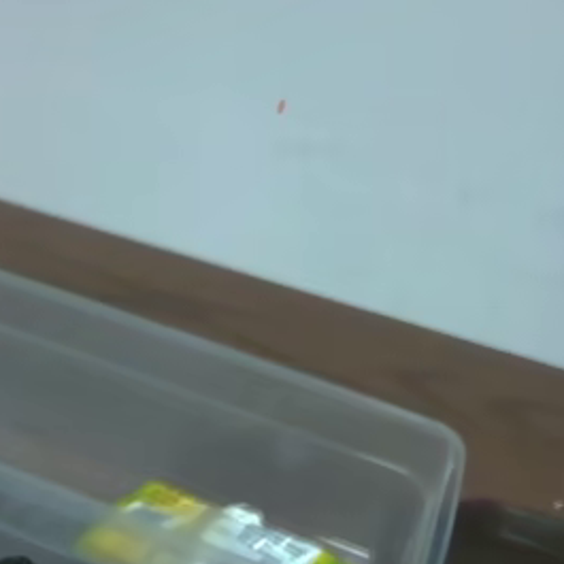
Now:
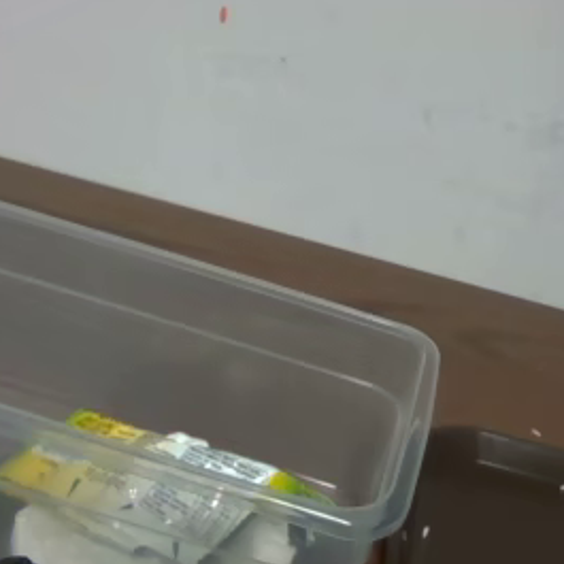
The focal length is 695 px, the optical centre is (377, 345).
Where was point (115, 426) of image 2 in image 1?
[180, 500]
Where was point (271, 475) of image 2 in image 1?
[313, 556]
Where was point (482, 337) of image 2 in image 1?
[510, 406]
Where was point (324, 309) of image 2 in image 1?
[364, 404]
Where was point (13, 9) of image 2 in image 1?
[96, 96]
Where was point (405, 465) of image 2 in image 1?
[429, 557]
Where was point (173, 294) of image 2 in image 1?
[234, 384]
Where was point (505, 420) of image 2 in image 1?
[528, 492]
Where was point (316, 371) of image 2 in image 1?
[355, 456]
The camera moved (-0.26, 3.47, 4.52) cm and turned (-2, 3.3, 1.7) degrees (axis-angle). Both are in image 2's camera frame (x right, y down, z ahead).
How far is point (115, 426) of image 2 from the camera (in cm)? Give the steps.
In image 1: (180, 500)
Lens distortion: small
With the camera's turn undone = (180, 500) rotated by (2, -3.3, -1.7) degrees = (142, 484)
Disparity in y = 484 - 426 = 58 px
Pixels from centre = 484 - 345 = 139 px
Depth = (focal length * move down - pixels from centre * move ahead) / disparity = (695 * 3.47 - 139 * 4.52) / 58 = (2411.65 - 628.28) / 58 = 1783.37 / 58 = 30.7 cm
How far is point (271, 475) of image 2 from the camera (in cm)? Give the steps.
In image 1: (313, 556)
Lens distortion: small
With the camera's turn undone = (313, 556) rotated by (2, -3.3, -1.7) degrees = (279, 533)
Disparity in y = 533 - 475 = 58 px
Pixels from centre = 533 - 345 = 188 px
Depth = (focal length * move down - pixels from centre * move ahead) / disparity = (695 * 3.47 - 188 * 4.52) / 58 = (2411.65 - 849.76) / 58 = 1561.89 / 58 = 26.9 cm
